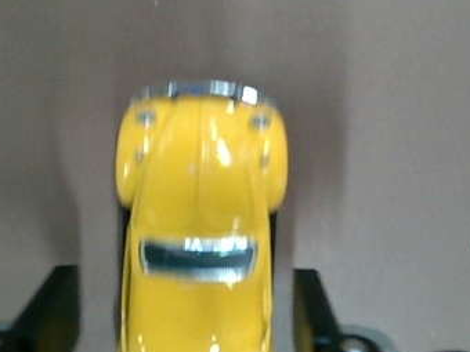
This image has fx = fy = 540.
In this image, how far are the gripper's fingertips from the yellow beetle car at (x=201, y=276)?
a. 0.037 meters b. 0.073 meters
a. 0.037 meters
